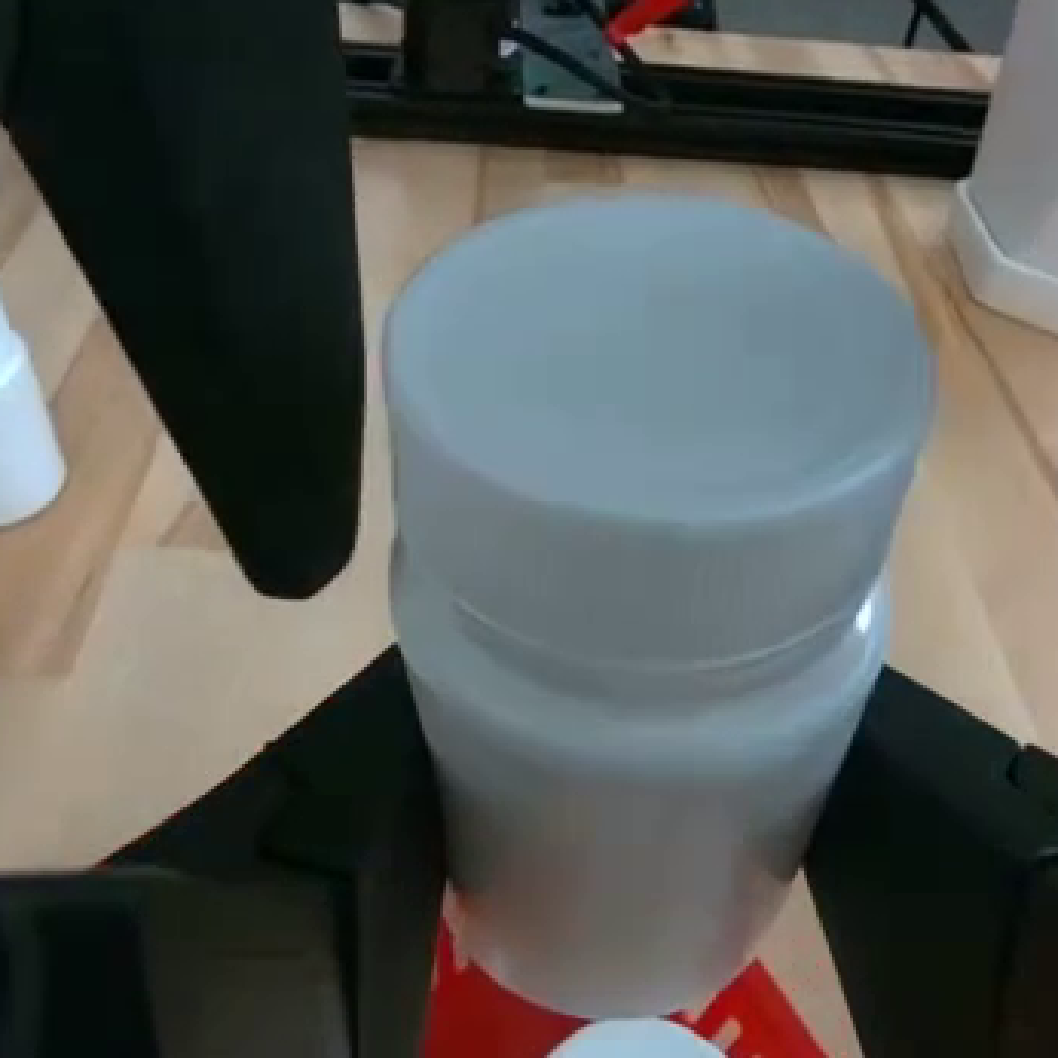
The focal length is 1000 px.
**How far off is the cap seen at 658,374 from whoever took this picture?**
5.9 centimetres

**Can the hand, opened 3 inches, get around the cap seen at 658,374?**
yes

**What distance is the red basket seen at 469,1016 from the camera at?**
14.6 centimetres

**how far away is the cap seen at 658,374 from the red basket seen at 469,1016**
12.2 centimetres

